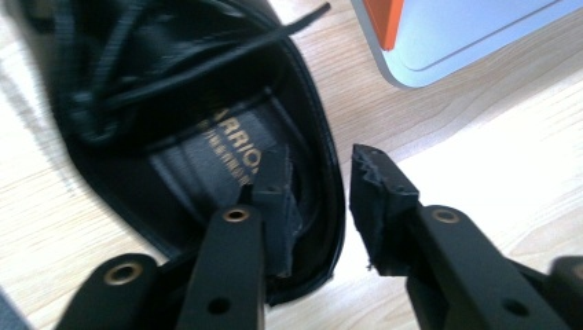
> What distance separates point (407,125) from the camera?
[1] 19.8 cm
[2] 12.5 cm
1
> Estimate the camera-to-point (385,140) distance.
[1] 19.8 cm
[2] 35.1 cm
1
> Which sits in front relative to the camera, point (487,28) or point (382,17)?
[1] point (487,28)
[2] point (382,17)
2
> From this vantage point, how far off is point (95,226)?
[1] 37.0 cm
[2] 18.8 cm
2
